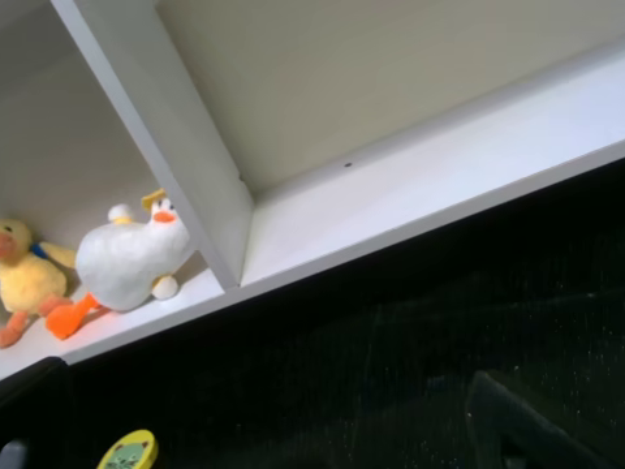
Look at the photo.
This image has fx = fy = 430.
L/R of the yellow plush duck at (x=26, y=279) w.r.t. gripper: left
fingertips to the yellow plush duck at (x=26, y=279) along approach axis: 29.2cm
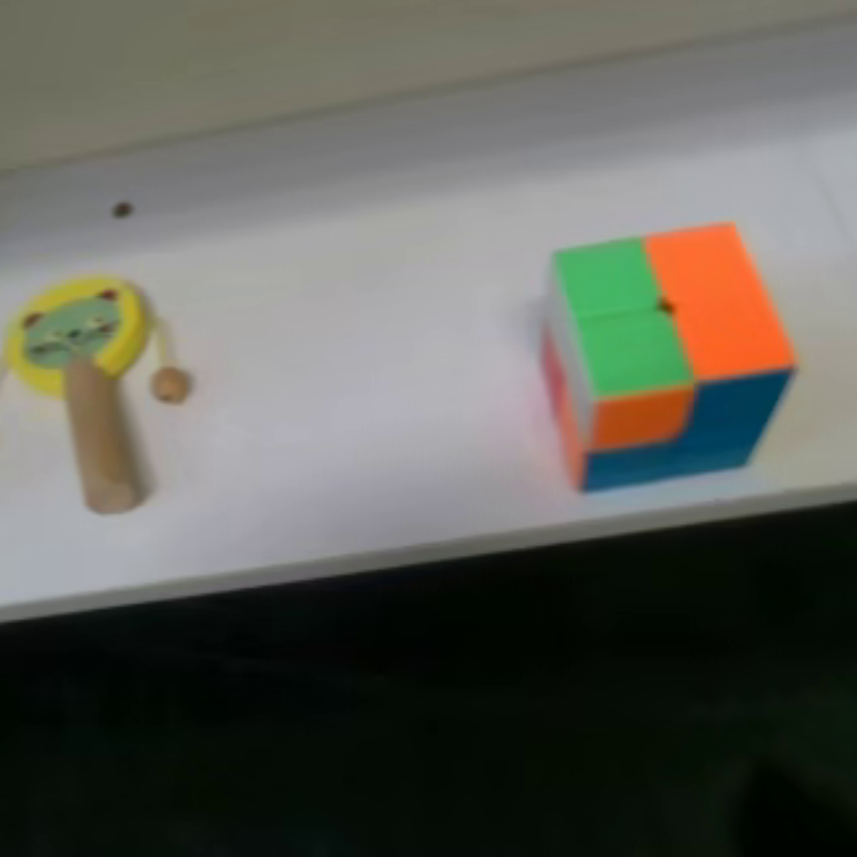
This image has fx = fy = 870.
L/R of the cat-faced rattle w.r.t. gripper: left
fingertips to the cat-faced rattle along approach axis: 22.0cm
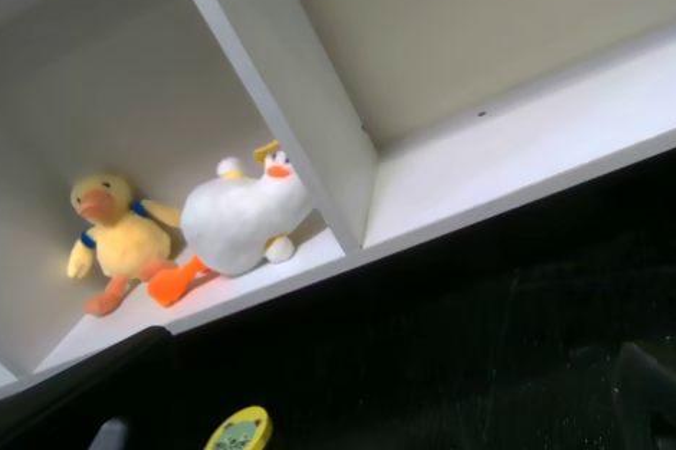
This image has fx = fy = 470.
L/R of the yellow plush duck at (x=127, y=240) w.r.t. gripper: left
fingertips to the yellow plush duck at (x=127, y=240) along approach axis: 29.2cm
